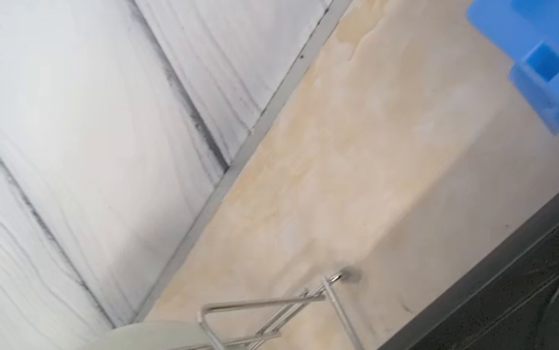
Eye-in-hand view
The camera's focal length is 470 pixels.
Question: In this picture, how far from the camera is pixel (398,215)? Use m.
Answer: About 0.300 meters.

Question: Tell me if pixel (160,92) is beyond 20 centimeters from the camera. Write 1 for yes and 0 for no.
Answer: 1

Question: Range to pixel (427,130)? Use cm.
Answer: About 30.0 centimeters.

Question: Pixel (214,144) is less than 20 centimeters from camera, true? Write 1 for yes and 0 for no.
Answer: 0

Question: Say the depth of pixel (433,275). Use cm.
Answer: About 27.8 centimeters.

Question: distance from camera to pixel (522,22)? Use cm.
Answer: About 16.7 centimeters.

